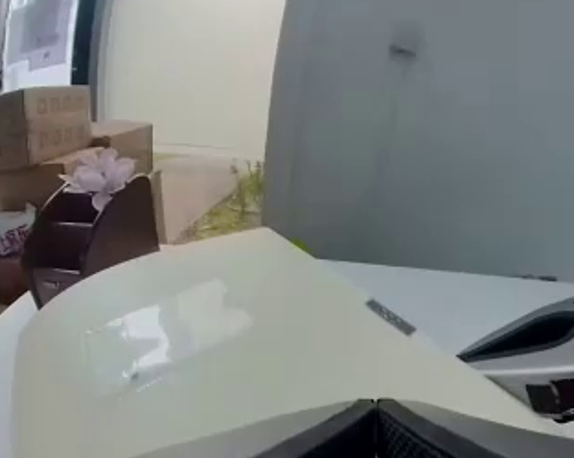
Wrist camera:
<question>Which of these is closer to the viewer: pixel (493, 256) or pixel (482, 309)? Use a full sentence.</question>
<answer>Out of pixel (493, 256) and pixel (482, 309), closest to the camera is pixel (482, 309).</answer>
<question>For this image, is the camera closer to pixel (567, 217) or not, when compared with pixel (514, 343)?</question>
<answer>No.</answer>
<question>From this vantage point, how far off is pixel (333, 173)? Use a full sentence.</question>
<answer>Pixel (333, 173) has a depth from the camera of 885 mm.</answer>
